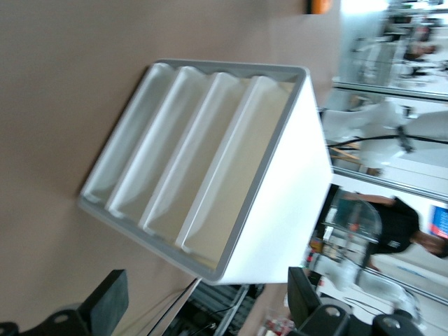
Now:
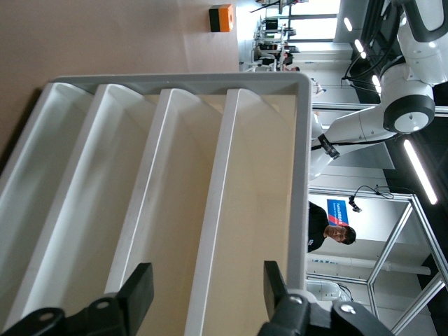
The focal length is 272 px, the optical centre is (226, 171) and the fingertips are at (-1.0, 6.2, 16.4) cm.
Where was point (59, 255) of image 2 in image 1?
[141, 166]
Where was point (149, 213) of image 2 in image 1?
[191, 149]
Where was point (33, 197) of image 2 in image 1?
[136, 132]
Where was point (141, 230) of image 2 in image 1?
[185, 158]
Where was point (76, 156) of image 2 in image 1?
[158, 110]
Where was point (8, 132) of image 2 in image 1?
[128, 92]
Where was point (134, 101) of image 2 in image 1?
[199, 78]
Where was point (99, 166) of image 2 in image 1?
[172, 117]
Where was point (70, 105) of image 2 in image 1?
[163, 77]
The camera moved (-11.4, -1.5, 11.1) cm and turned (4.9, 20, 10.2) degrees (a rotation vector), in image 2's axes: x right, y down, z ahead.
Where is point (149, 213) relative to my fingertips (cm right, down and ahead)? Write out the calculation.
Same point in image 1: (191, 149)
Lens distortion: small
Corrected for the turn = (191, 149) rotated by (-4.9, -20, -10.2) degrees = (84, 188)
Parallax in x = 84 - 149 = -65 px
Pixels from centre = 84 - 226 = -142 px
Depth = (focal length * move right - pixels from centre * move ahead) / parallax = (272 * (-11.4) - (-142) * 11.1) / (-65) = (-3100.8 - (-1576.2)) / (-65) = -1524.6 / (-65) = 23.5 cm
Right of the camera = (x - centre x) * depth / focal length = (149 - 226) * 23.5 / 272 = -6.7 cm
Down from the camera = (y - centre y) * depth / focal length = (213 - 171) * 23.5 / 272 = 3.6 cm
From the fingertips = (right, down, depth) - fingertips = (-6.7, 3.6, 23.5) - (-1.0, 6.2, 16.4) = (-5.7, -2.6, 7.1) cm
If I closed now, would that point be between the fingertips? no
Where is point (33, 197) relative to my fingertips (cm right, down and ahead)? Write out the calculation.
Same point in image 1: (136, 132)
Lens distortion: small, but there's too little parallax to triangulate reliably
Depth ~ 26.8 cm
Right of the camera ~ -19.2 cm
Down from the camera ~ 2.6 cm
From the fingertips = (right, down, depth) - fingertips = (-19.2, 2.6, 26.8) - (-1.0, 6.2, 16.4) = (-18.2, -3.6, 10.4) cm
If I closed now, would that point be between the fingertips? no
